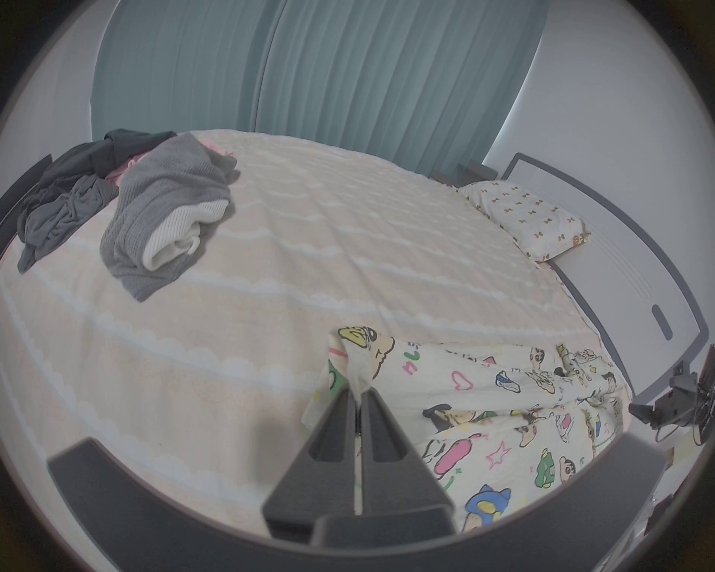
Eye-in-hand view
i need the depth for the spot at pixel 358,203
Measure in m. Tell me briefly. About 0.371 metres.
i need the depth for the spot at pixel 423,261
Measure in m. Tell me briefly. About 0.285 metres.
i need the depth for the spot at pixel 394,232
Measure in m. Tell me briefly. About 0.323 metres.
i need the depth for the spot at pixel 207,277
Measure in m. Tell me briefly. About 0.157 metres.
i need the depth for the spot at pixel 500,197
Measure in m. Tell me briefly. About 0.811 metres.
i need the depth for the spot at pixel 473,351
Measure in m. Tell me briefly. About 0.160 metres.
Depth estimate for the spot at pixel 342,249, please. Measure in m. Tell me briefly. Maybe 0.239 metres.
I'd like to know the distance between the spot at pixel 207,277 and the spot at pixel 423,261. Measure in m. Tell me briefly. roughly 0.278 metres
